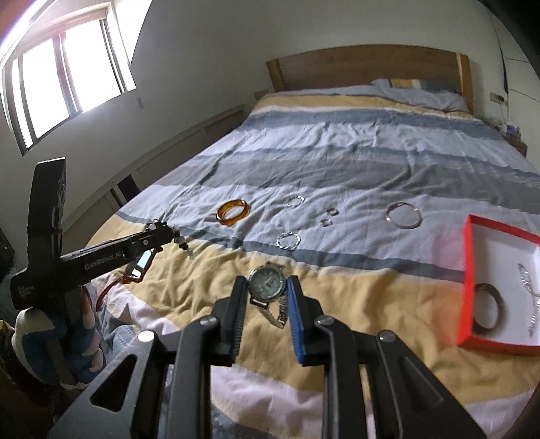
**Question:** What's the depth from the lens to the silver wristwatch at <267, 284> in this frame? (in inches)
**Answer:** Looks like 4.7 in.

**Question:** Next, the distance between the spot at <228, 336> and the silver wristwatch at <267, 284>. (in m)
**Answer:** About 0.050 m apart.

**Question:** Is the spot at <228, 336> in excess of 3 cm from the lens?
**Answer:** Yes.

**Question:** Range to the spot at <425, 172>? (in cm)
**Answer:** 38.1 cm, roughly.

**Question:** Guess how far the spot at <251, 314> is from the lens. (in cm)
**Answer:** It's about 24.7 cm away.

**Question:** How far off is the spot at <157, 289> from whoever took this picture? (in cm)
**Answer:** 33.5 cm.

